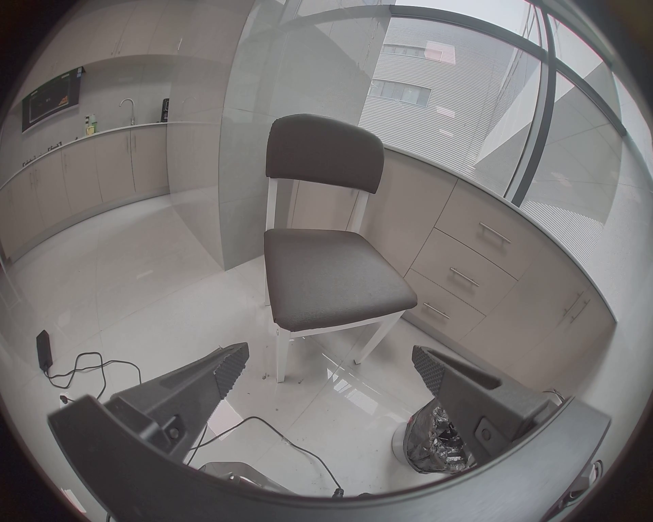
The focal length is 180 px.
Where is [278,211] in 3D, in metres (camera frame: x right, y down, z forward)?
(-0.294, -0.301, 1.025)

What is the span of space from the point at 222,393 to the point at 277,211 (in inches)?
41.44

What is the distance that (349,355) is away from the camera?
28.40 inches

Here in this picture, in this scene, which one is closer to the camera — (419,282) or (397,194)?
(397,194)

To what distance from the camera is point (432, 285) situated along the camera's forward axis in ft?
2.483

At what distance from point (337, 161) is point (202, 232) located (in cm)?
91.8

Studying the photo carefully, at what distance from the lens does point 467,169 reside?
2.815 ft

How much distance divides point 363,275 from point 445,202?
1.605ft

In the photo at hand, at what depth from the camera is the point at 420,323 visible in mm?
903

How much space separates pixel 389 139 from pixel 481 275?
3.482 feet

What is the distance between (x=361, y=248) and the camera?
0.577 metres

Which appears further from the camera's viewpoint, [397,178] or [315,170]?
[397,178]

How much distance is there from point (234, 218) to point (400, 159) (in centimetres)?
80.8

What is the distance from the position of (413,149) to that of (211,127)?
3.908 ft

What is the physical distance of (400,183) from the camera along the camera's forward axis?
0.681 meters

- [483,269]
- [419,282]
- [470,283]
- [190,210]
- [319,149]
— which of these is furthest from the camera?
[190,210]

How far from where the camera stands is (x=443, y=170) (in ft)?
1.830

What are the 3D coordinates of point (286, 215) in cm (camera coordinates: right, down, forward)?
(-25.8, -29.1, 110.2)

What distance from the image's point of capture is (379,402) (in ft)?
1.875

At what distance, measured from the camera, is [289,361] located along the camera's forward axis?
0.640 m

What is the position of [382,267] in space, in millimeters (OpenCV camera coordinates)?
(166, 19, 513)

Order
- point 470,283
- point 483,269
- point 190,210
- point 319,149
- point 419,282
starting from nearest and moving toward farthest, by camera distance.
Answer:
1. point 319,149
2. point 483,269
3. point 470,283
4. point 419,282
5. point 190,210

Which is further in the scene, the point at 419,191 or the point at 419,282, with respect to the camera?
the point at 419,282
